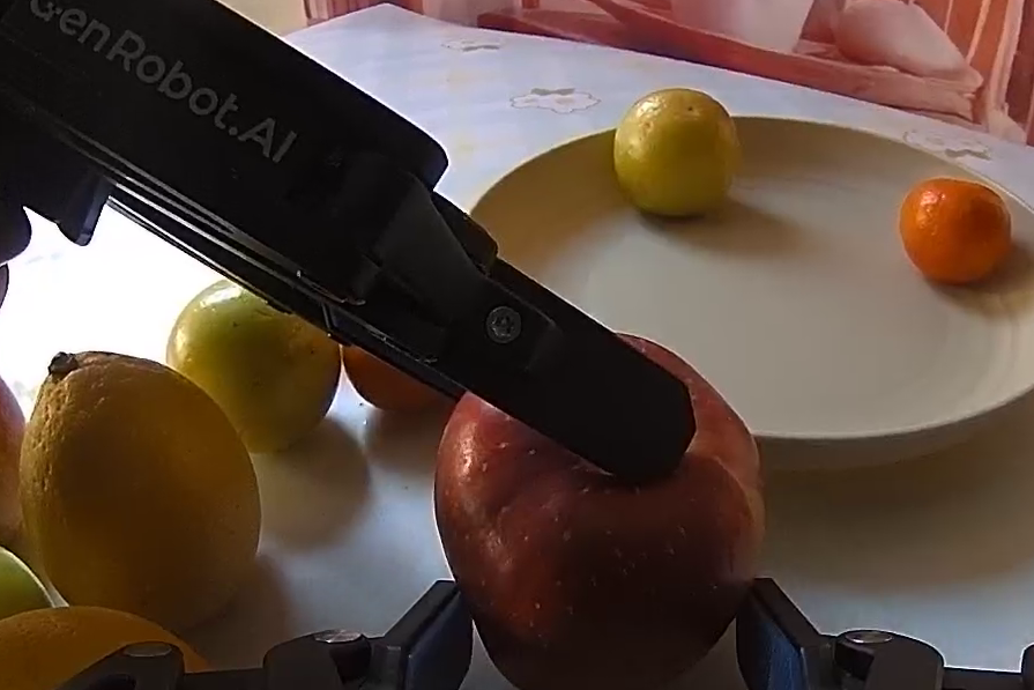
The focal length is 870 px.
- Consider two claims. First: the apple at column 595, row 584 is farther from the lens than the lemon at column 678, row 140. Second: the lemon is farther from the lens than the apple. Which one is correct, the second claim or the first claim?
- the second claim
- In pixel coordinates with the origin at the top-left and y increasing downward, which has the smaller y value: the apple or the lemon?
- the lemon
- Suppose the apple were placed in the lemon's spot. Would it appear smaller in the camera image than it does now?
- yes
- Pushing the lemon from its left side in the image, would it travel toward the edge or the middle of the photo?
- the edge
